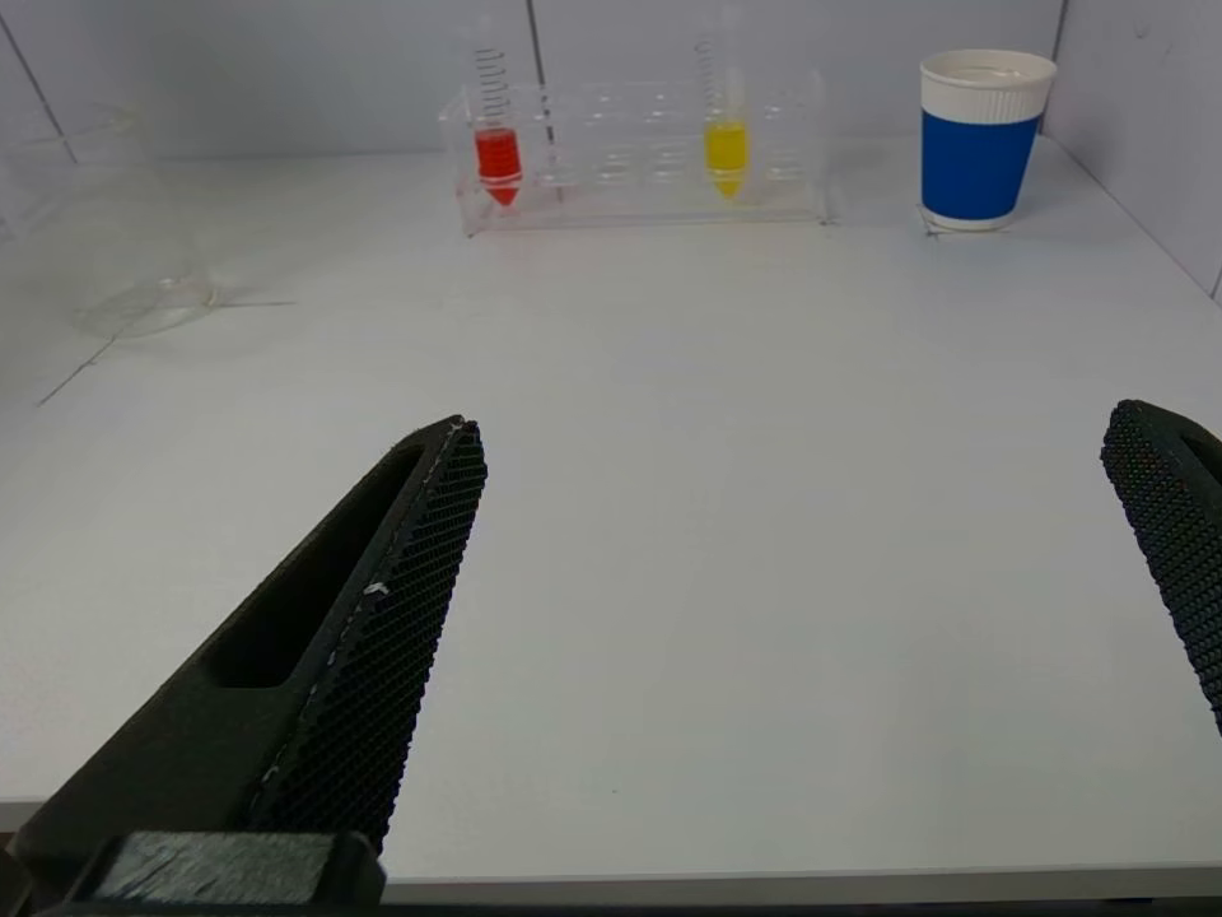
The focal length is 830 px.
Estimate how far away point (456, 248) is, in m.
0.520
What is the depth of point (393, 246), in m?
0.527
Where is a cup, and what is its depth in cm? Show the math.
Location: (987, 87)
Opposite edges: (922, 140), (1032, 140)
Size in pixels = 1032 - 922 = 110 px
True size: about 6.3 cm
Distance from the camera = focal length * true size / size in pixels = 830 * 6.3 / 110 = 47.5 cm
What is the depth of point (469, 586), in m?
0.294
